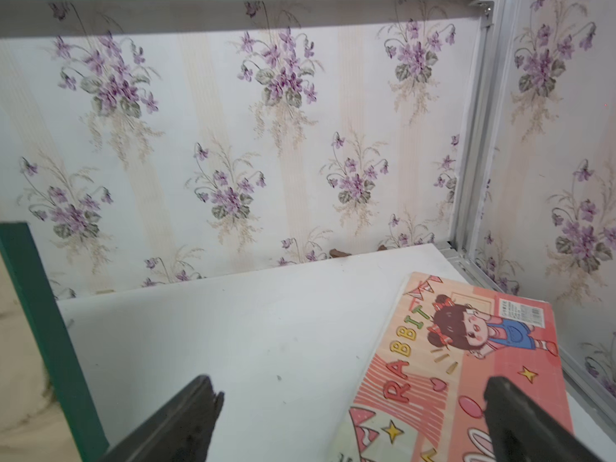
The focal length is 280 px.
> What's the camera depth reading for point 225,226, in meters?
0.516
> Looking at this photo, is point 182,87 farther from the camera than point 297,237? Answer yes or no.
No
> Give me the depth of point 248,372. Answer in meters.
0.334
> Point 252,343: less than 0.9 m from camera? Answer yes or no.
Yes
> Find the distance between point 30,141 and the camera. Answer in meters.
0.450
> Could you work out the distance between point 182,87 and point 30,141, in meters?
0.221
